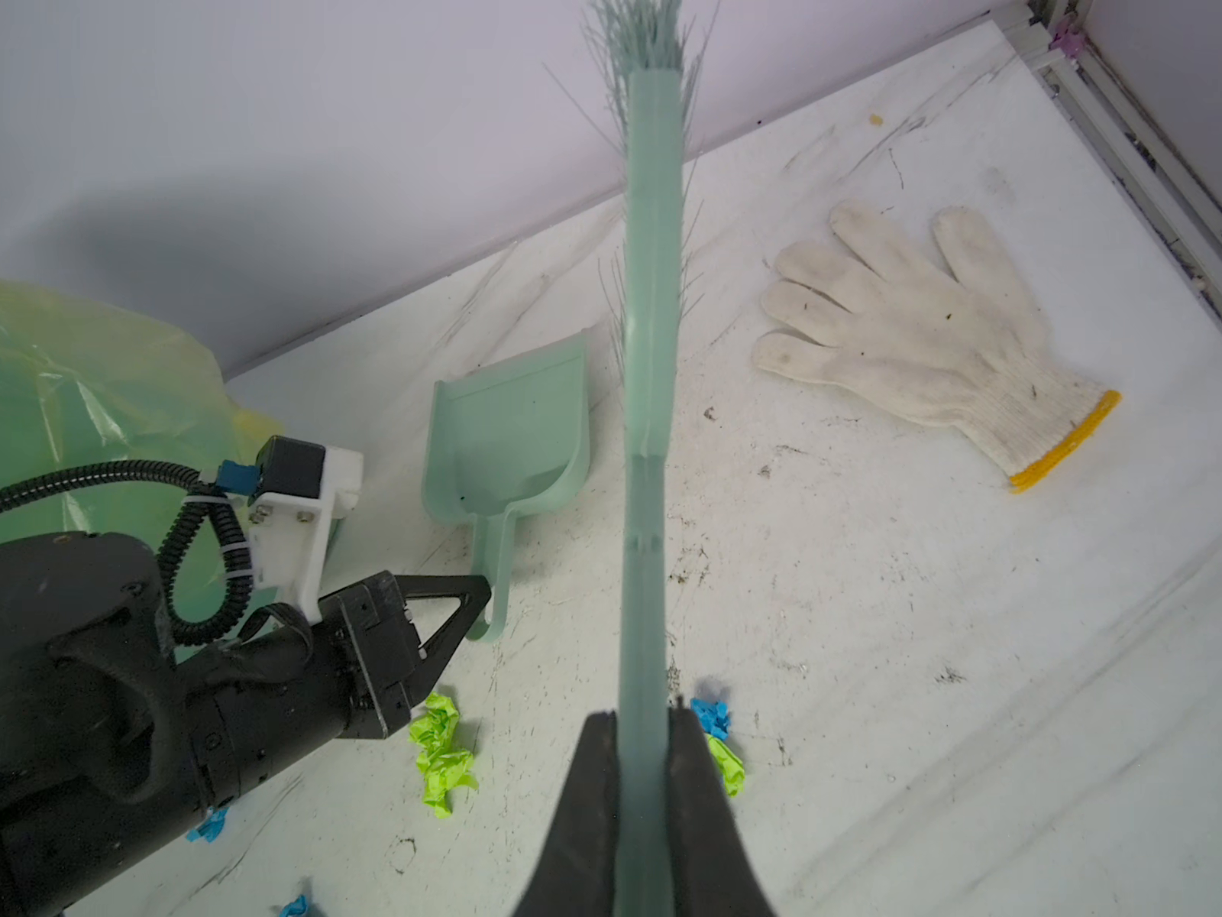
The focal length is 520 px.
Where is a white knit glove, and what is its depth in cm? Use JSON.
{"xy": [932, 345], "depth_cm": 32.4}
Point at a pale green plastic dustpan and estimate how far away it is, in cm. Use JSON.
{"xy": [510, 418], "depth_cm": 41.6}
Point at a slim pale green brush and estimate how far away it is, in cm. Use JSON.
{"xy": [648, 345], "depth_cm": 9.3}
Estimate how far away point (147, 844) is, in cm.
18.4
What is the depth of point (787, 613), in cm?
31.3
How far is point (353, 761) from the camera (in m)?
0.380
